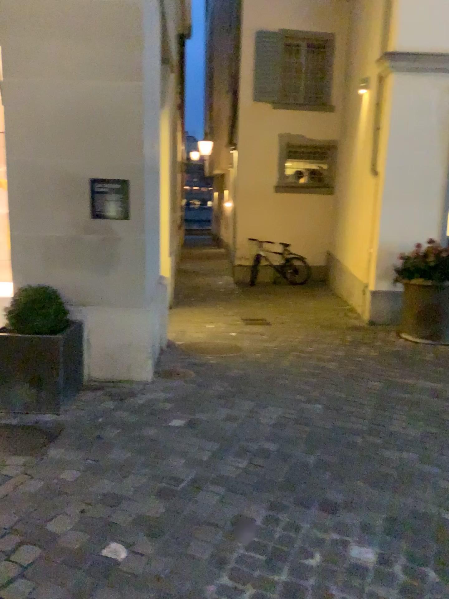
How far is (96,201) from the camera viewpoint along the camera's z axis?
3523 mm

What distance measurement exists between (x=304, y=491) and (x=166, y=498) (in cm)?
67

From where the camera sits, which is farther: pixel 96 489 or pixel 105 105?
pixel 105 105

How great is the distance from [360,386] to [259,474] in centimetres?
172

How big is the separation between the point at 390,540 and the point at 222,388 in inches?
74.6

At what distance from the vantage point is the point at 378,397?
12.2 feet

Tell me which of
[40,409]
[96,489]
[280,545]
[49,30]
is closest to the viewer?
[280,545]

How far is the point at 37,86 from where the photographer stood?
339 cm

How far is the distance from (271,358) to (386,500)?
239 centimetres

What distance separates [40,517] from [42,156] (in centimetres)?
242

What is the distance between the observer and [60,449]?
2654 mm

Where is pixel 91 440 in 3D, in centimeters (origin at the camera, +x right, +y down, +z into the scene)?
(-75, 83, 278)

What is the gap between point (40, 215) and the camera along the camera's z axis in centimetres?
356

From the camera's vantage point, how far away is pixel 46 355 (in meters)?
3.13

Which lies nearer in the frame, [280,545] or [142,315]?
[280,545]

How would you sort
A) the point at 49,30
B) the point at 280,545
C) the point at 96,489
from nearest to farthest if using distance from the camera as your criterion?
1. the point at 280,545
2. the point at 96,489
3. the point at 49,30

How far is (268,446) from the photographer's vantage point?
2.84 metres

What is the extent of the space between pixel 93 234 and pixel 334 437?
2.16m

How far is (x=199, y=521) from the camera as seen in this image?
209 cm

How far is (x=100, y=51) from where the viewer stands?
335 centimetres

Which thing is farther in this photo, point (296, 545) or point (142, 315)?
point (142, 315)

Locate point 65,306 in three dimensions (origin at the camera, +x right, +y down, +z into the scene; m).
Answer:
(-1.17, 0.10, 3.64)

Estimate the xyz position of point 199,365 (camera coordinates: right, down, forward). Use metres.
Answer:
(-0.22, 0.63, 4.33)
